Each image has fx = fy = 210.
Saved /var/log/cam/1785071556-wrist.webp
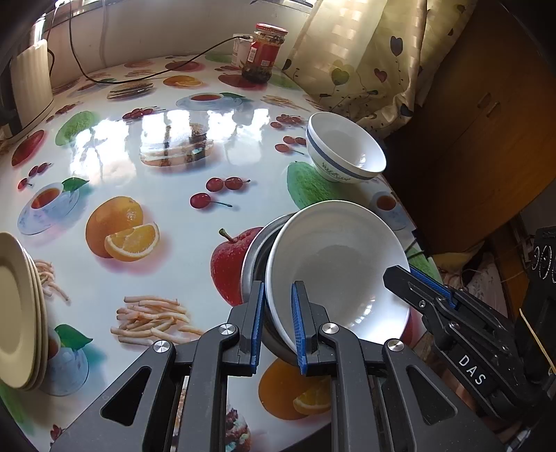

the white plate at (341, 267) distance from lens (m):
0.155
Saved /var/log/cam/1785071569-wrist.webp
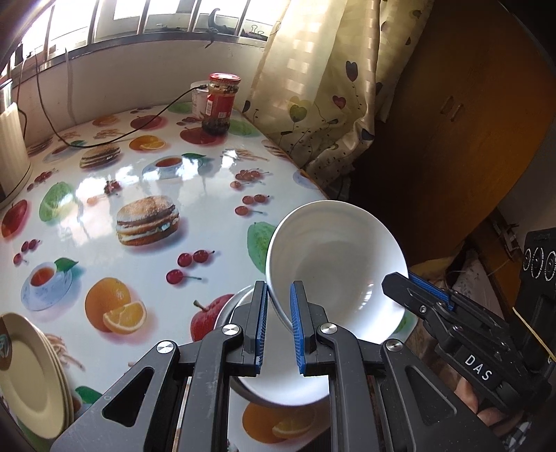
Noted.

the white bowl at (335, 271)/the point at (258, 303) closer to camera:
point at (258, 303)
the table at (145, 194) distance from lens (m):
0.276
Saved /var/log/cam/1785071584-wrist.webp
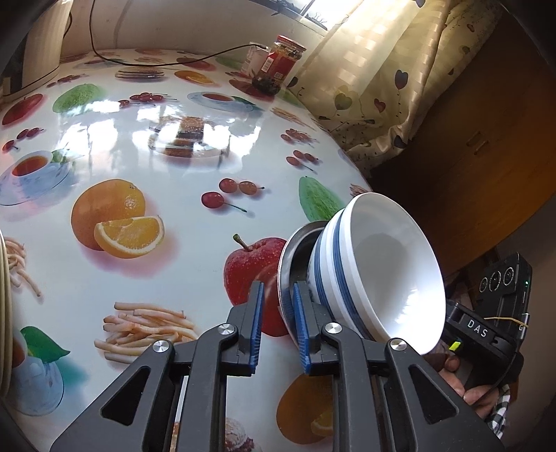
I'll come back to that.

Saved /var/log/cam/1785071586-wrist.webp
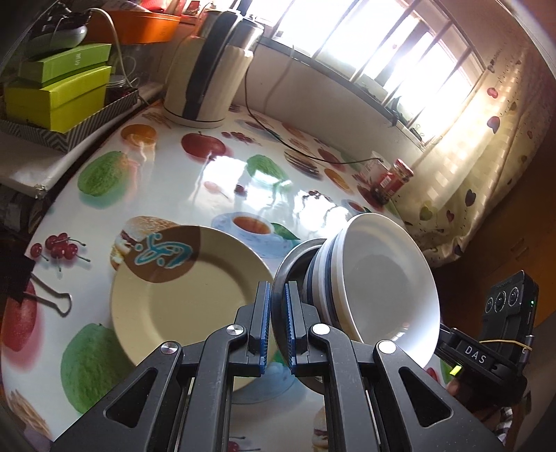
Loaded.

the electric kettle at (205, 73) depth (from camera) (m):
0.235
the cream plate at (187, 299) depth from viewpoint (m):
0.163
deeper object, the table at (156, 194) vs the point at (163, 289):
table at (156, 194)
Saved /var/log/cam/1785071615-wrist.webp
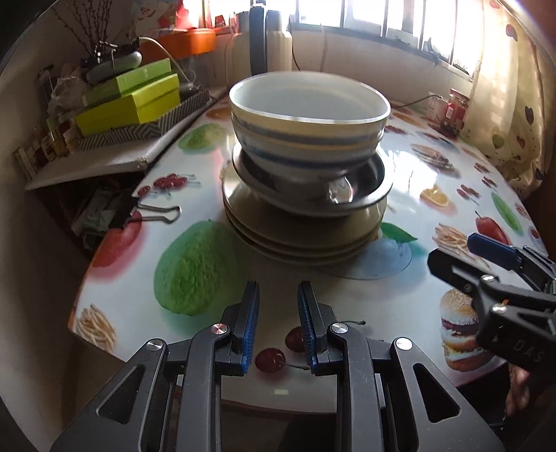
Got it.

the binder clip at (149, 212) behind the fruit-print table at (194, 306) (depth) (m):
0.062
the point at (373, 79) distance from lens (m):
0.515
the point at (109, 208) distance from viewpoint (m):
0.514
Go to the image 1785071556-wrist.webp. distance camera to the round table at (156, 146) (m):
0.214
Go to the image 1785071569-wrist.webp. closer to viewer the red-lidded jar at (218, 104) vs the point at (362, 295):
point at (362, 295)
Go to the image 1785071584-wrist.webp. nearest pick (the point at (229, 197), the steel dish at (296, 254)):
steel dish at (296, 254)
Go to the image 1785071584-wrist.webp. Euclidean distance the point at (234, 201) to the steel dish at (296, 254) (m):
0.083
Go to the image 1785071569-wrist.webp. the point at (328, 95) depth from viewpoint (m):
0.555
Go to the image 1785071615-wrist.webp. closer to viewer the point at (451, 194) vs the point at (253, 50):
point at (451, 194)
